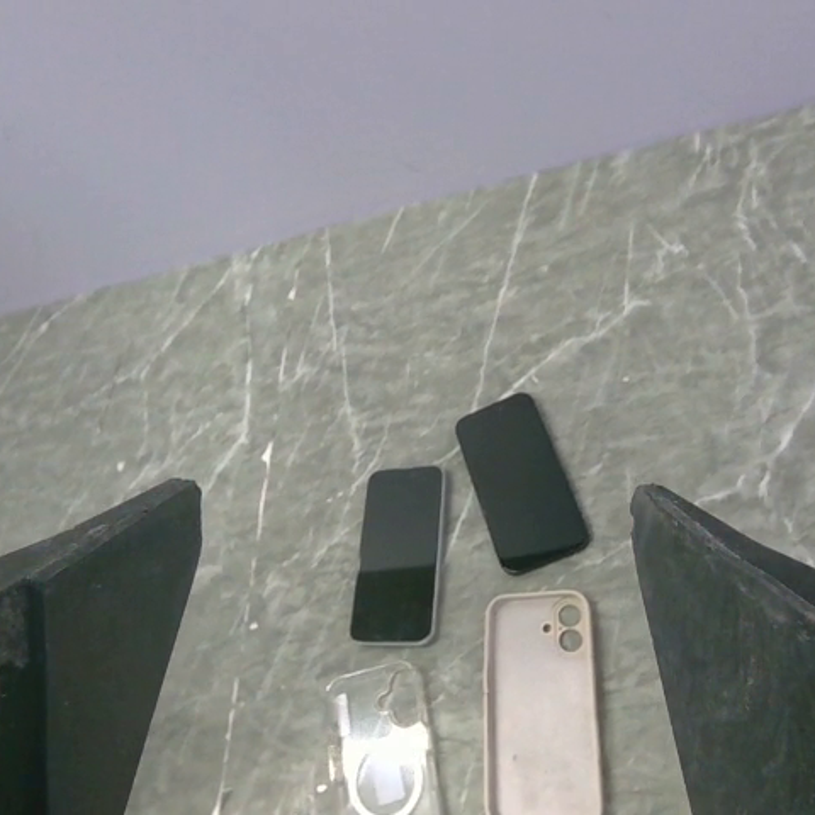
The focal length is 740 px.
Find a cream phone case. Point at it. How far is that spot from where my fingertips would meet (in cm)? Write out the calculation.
Where the fingertips would meet: pixel (411, 497), depth ≈ 14.9 cm
Cream phone case: pixel (544, 742), depth ≈ 48.8 cm
Ahead = object depth - fingertip depth = 48.8 - 14.9 = 33.9 cm
Right of the fingertips ≈ 7.5 cm
Down from the fingertips ≈ 20.6 cm
Distance = sqrt(ahead^2 + right^2 + down^2) = sqrt(33.9^2 + 7.5^2 + 20.6^2) = 40.4 cm
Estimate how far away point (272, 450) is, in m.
0.700
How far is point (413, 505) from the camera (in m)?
0.614
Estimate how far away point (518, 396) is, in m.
0.629
